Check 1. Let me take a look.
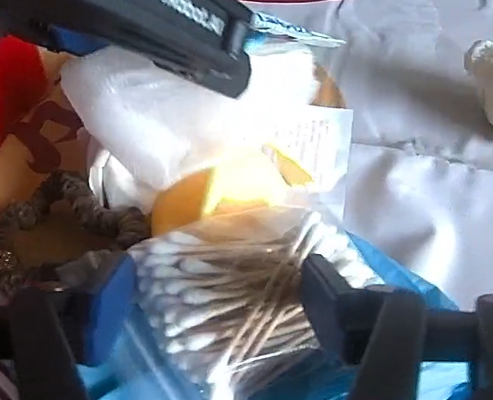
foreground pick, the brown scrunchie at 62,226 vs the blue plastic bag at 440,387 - the blue plastic bag
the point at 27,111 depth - 29cm
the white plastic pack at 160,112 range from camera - 19cm
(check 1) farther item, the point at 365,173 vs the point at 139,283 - the point at 365,173
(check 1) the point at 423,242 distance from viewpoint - 21cm
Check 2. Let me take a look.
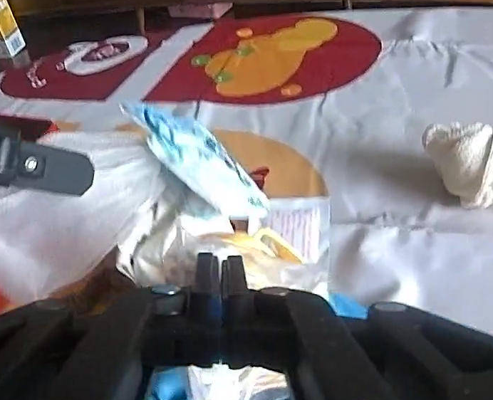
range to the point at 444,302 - 26cm
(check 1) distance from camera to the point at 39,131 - 27cm
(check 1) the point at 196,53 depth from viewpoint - 13cm
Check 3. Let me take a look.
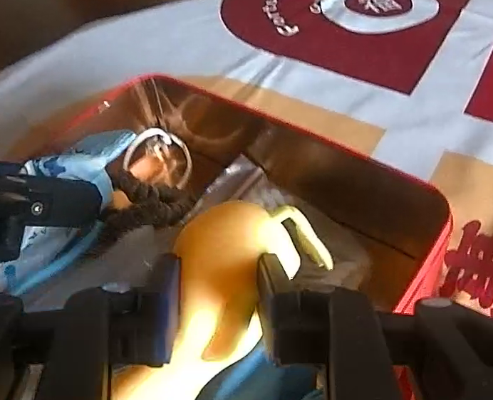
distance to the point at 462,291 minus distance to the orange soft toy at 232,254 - 10cm
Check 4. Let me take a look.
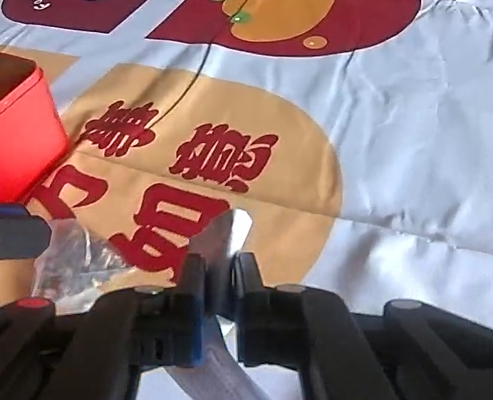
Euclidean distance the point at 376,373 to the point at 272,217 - 21cm
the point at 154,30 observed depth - 45cm
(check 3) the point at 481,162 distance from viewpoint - 30cm
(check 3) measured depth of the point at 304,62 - 39cm
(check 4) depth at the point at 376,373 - 7cm
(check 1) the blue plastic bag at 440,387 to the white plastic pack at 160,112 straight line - 13cm
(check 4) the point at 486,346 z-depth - 8cm
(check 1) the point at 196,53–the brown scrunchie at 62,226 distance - 12cm
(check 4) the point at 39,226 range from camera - 20cm
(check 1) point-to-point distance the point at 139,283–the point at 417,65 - 24cm
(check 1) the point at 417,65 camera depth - 31cm
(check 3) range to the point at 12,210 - 14cm
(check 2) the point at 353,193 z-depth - 35cm
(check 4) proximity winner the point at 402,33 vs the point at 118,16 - the point at 402,33
